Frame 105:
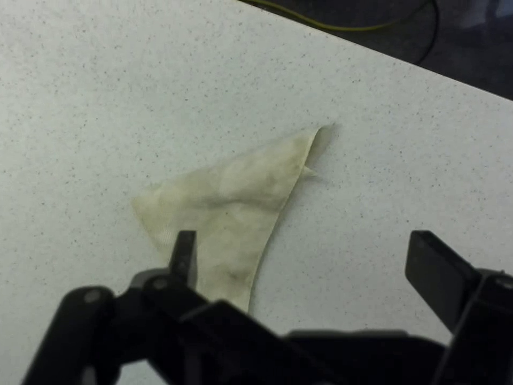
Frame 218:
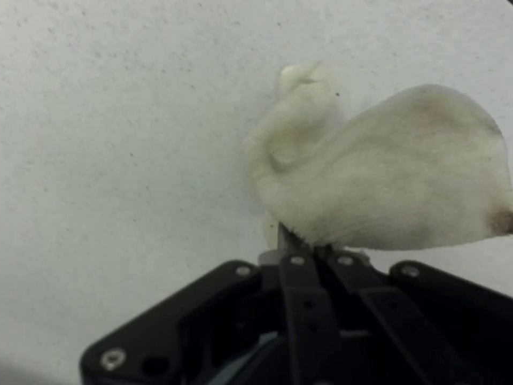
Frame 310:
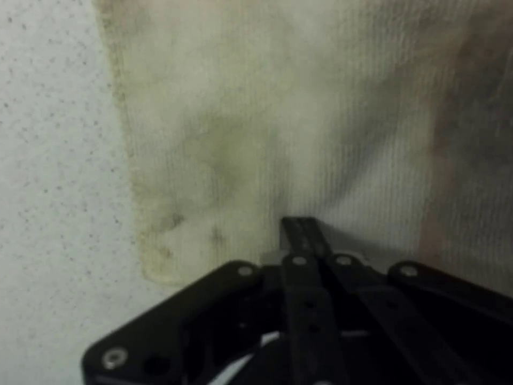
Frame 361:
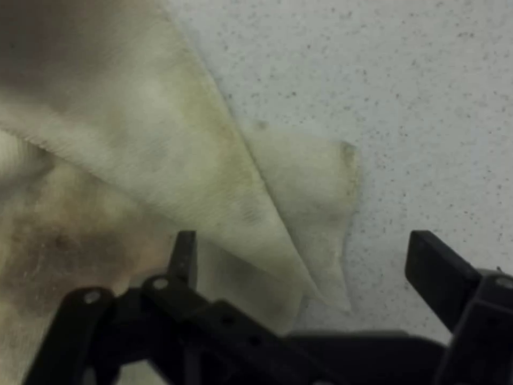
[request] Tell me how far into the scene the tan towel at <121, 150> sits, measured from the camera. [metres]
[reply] Approximately 0.18 m.
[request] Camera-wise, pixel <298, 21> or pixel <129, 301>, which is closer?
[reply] Looks like pixel <129, 301>.
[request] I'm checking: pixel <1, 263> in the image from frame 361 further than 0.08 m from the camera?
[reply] yes
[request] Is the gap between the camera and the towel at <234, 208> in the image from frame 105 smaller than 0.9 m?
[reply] yes
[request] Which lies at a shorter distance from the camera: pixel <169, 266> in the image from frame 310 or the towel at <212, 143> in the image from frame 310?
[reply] That's the towel at <212, 143> in the image from frame 310.
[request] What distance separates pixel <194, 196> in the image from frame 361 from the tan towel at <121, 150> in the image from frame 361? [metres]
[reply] Close to 0.04 m.
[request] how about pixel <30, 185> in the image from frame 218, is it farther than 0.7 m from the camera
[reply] no
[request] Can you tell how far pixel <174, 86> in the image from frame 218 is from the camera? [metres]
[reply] Estimated at 0.33 m.
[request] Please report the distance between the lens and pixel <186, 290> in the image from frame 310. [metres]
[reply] I'd say 0.11 m.
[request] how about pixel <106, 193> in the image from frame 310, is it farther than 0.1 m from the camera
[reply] yes
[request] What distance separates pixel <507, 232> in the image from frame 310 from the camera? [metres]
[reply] 0.15 m from the camera.
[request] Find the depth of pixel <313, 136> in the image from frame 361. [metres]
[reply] Around 0.20 m.
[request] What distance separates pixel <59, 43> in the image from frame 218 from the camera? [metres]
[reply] Pixel <59, 43> in the image from frame 218 sits about 0.31 m away.
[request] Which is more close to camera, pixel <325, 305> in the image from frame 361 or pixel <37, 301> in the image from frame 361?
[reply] Pixel <37, 301> in the image from frame 361 is closer to the camera.
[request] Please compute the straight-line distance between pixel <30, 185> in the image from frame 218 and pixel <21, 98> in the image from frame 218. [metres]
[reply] 0.08 m or so.
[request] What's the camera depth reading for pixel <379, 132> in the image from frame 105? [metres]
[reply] Approximately 0.40 m.
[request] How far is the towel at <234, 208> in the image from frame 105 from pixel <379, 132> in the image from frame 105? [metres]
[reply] Roughly 0.16 m.
